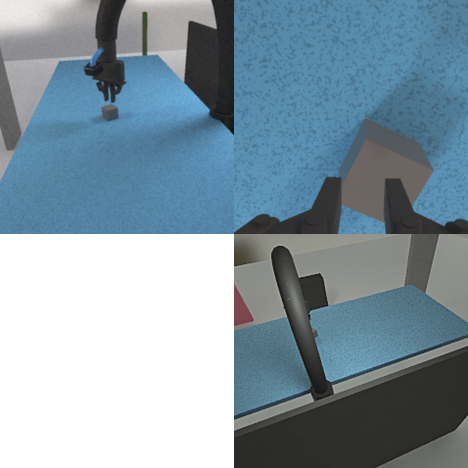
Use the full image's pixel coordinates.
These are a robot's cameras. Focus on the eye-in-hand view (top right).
Between the cube at <378, 163> and the point at <265, 147>, the one lying at greater depth is the point at <265, 147>.
Of the point at <368, 126> and the point at <418, 202>, the more distant from the viewpoint is the point at <418, 202>.
The distance between the lens and the point at <294, 128> is 7.1 in.
The camera is separated from the point at <323, 21> by 6.4 in.
As far as I can tell, the point at <277, 149> is 7.3 in from the camera.
